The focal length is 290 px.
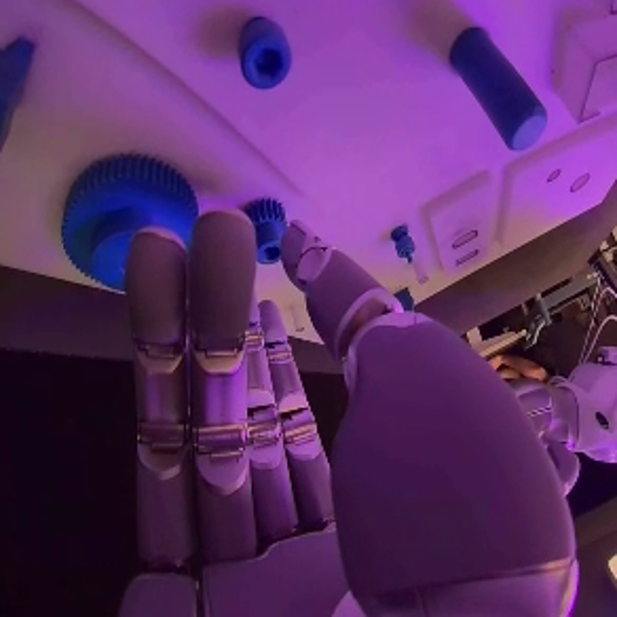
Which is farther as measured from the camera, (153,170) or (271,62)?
(153,170)

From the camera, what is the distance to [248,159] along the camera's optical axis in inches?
4.60

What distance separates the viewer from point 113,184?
9.2 centimetres

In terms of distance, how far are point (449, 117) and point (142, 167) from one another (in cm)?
13.5

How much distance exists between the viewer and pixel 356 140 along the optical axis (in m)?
0.123

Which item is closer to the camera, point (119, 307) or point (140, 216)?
point (140, 216)

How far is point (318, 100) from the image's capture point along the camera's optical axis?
101 mm

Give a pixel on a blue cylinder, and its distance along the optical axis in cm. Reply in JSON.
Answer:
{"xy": [497, 87], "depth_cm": 6.9}

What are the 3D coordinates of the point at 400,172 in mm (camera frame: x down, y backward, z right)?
(-62, -148, 49)

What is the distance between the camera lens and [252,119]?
0.329 feet

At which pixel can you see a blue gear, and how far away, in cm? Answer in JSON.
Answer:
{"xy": [110, 214], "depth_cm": 9.8}

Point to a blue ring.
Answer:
[263,53]

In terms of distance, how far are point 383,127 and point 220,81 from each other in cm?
7.2

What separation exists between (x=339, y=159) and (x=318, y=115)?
1.04 inches

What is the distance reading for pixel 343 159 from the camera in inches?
5.16

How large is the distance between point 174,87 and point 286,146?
49mm

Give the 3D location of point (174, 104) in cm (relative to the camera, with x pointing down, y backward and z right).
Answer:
(-5.7, -8.6, -4.7)

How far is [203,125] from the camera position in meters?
0.097

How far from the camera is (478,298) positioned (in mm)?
416
